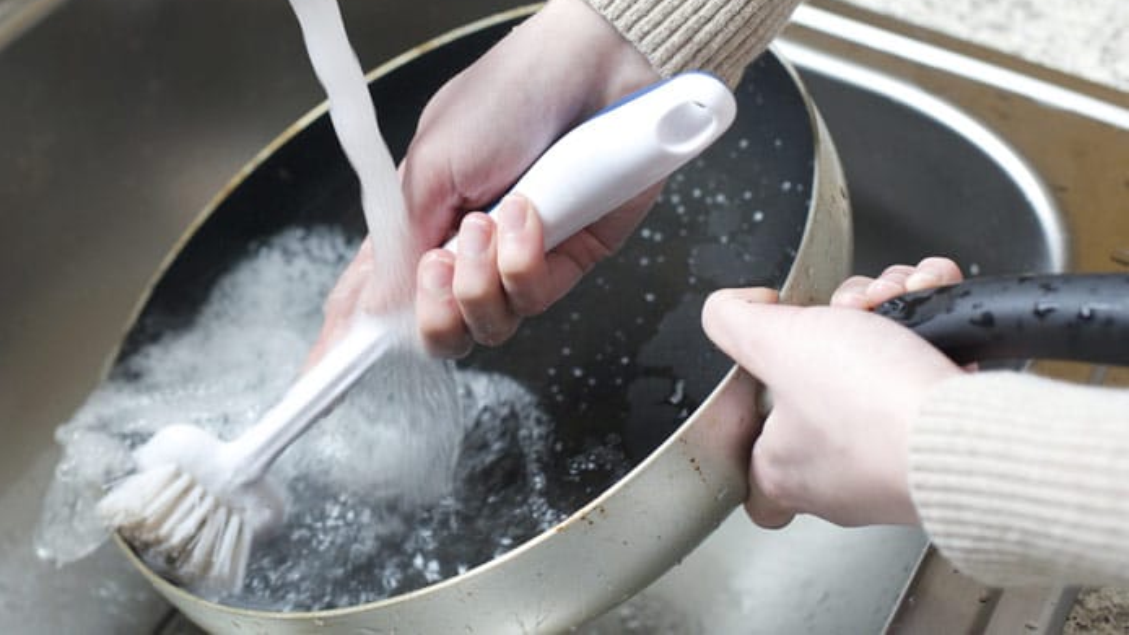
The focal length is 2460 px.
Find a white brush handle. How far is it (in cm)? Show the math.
Pixel: (562, 209)
Endpoints: (239, 453), (718, 82)
Apparent size = √((718 - 239)² + (453 - 82)²) = 606 px
True size ≈ 19.6 cm
Distance from the camera = focal length × true size / apparent size = 2460 × 19.6 / 606 = 79.6 cm
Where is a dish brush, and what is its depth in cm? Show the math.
Pixel: (228, 477)
Endpoints: (140, 551), (711, 77)
Apparent size = √((711 - 140)² + (551 - 77)²) = 742 px
True size ≈ 25.5 cm
Distance from the camera = focal length × true size / apparent size = 2460 × 25.5 / 742 = 84.5 cm
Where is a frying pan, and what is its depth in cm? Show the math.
Pixel: (602, 341)
Endpoints: (114, 365), (1123, 284)
Apparent size = √((1123 - 114)² + (365 - 284)²) = 1012 px
True size ≈ 36.1 cm
Distance from the camera = focal length × true size / apparent size = 2460 × 36.1 / 1012 = 87.8 cm
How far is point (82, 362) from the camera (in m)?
1.048
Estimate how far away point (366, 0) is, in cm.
109.4
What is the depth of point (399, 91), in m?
0.955
